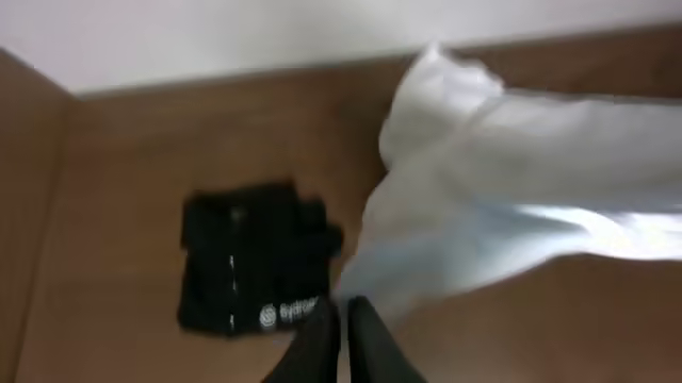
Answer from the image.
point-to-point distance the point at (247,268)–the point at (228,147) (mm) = 227
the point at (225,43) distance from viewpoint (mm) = 574
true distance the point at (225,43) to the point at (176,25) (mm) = 76
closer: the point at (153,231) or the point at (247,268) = point at (247,268)
